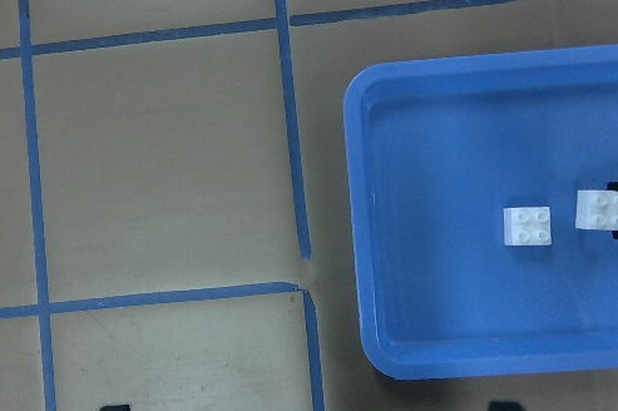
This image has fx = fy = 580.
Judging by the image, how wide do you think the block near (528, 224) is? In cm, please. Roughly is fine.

Somewhere near 4 centimeters.

